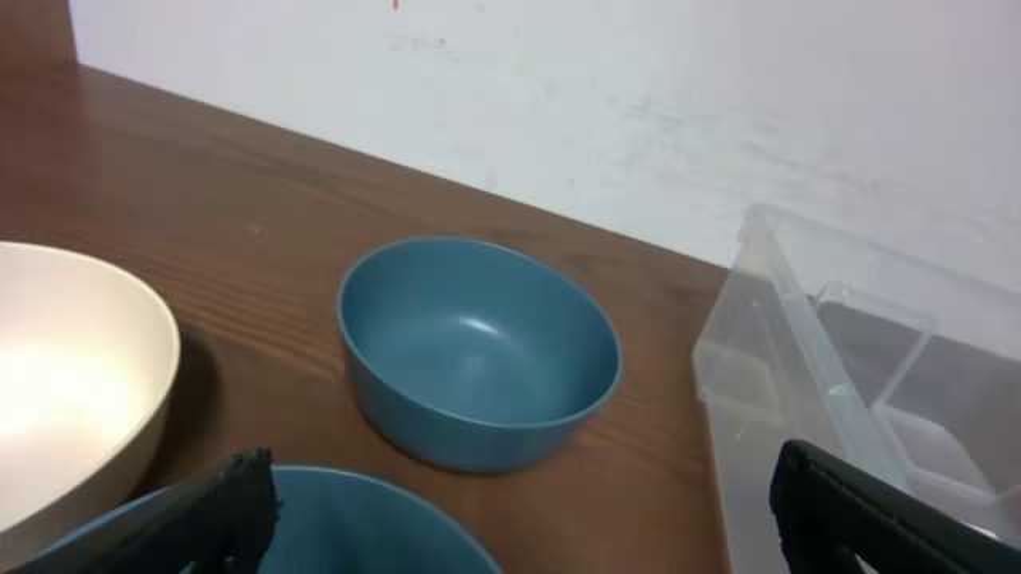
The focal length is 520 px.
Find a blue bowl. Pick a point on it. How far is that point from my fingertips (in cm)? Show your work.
Where the fingertips would meet: at (508, 470), depth ≈ 9.5 cm
Blue bowl: at (487, 364), depth ≈ 36.4 cm
Ahead = object depth − fingertip depth = 36.4 − 9.5 = 26.9 cm
Right of the fingertips ≈ -1.7 cm
Down from the fingertips ≈ 2.0 cm
Straight-line distance = √(ahead² + right² + down²) = √(26.9² + (-1.7)² + 2.0²) = 27.0 cm
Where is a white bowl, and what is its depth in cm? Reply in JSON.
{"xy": [90, 343], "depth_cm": 25.8}
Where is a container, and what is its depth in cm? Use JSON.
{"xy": [884, 349], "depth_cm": 42.7}
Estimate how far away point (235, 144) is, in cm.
53.7
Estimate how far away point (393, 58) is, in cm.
55.7
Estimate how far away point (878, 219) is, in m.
0.592
